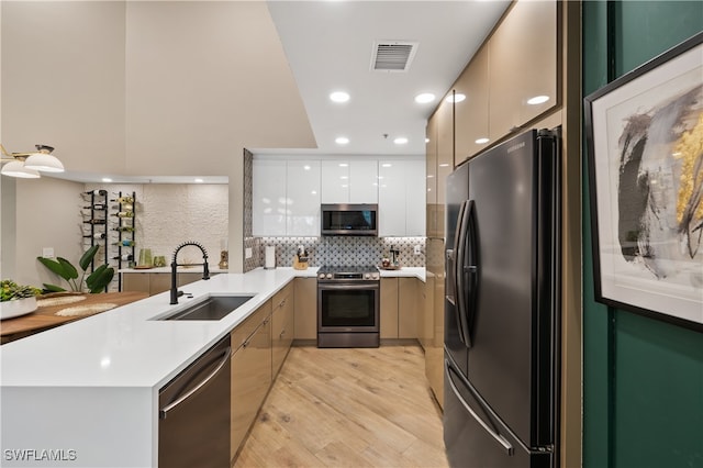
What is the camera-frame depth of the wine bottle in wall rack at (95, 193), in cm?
448.4
